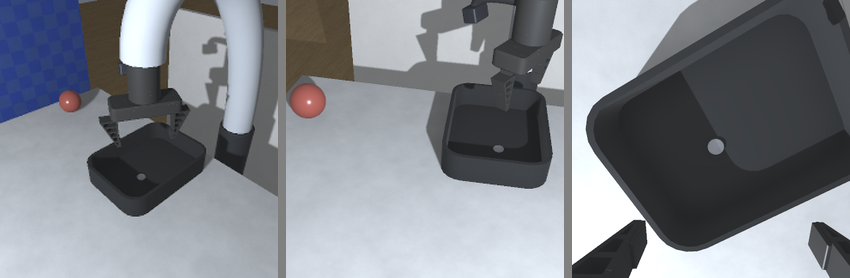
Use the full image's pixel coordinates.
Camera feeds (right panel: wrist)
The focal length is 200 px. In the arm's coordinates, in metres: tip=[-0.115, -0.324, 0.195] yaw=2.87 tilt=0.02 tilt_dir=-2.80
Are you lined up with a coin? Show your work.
Coin: pixel (715, 146)
Where the gripper would land: (721, 161)
Error right in the picture ≈ -0.007 m
Error up in the picture ≈ 0.019 m
Picture right, in the arm's axes = (cos(yaw), sin(yaw)) = (cos(2.87), sin(2.87)) = (-0.963, 0.268)
Picture up, in the arm's axes = (-sin(yaw), cos(yaw)) = (-0.268, -0.963)
Move = error right × picture right + error up × picture up = -0.007 × (-0.963, 0.268) + 0.019 × (-0.268, -0.963) = (0.002, -0.020) m
Goal = tip + move = (-0.115, -0.324) + (0.002, -0.020) = (-0.113, -0.344) m
Distance to move = √(0.002² + (-0.020)²) = 0.02010 m
Lined up (within 0.02 m)? 0.02010 ≥ 0.02, so no
